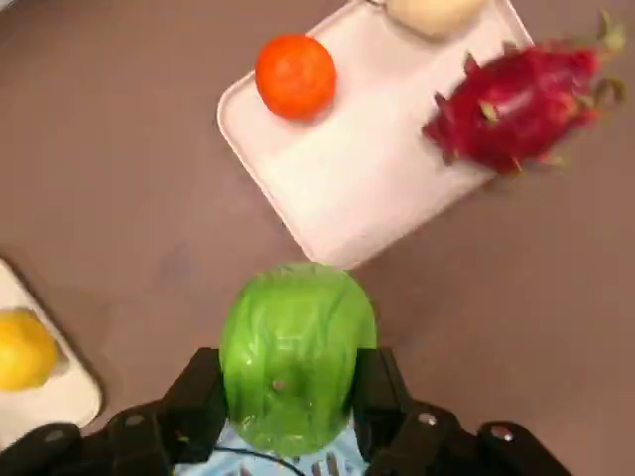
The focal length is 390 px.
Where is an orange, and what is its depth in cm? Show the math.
Location: (296, 74)
Endpoints: (296, 35), (296, 121)
Apparent size = 121 - 35 = 86 px
Physical size ≈ 7.0 cm
Depth = focal length * physical size / apparent size = 390 * 7.0 / 86 = 31.7 cm
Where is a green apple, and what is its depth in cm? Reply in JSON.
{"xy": [296, 356], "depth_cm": 11.8}
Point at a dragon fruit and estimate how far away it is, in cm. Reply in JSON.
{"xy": [517, 91], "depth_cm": 30.5}
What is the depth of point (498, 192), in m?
0.402
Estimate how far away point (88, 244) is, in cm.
40.6
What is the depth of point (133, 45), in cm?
38.5
